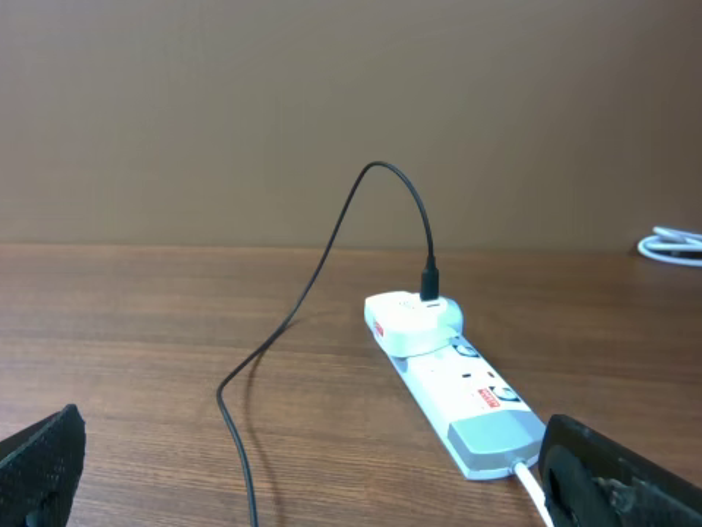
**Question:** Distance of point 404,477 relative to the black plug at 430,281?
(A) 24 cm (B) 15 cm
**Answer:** B

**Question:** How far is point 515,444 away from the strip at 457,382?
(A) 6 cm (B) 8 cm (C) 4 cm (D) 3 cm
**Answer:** A

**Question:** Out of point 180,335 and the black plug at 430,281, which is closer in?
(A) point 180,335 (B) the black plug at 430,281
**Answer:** B

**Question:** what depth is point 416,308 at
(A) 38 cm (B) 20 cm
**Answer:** A

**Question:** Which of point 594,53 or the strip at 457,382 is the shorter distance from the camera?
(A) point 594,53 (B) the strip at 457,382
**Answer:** B

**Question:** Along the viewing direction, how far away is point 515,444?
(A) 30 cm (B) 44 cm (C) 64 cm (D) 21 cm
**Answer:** A

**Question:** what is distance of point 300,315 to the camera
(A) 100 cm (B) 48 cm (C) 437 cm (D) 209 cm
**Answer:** B

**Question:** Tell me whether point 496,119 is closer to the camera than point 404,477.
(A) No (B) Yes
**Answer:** A

